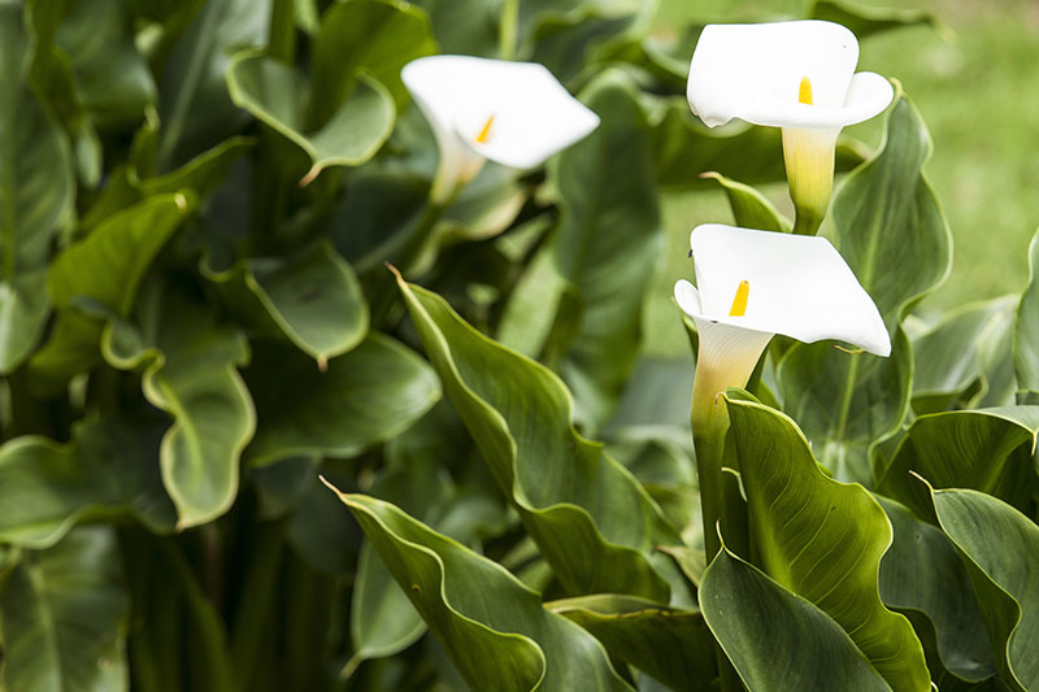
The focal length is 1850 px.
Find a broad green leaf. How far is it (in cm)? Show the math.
Location: (894, 283)
Opposite edges: (834, 473), (917, 112)
Span in pixels = √((917 - 834)² + (473 - 112)²) = 370 px
Real span ≈ 22.3 cm
Distance = focal length · real span / span in pixels = 1850 · 22.3 / 370 = 111.5 cm
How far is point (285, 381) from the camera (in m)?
1.471
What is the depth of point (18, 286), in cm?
142.6
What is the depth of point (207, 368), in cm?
136.7
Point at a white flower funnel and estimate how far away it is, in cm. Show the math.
Location: (787, 95)
Opposite edges: (709, 25), (834, 142)
Span in pixels = √((834 - 709)² + (142 - 25)²) = 171 px
Real span ≈ 8.9 cm
Distance = focal length · real span / span in pixels = 1850 · 8.9 / 171 = 96.3 cm
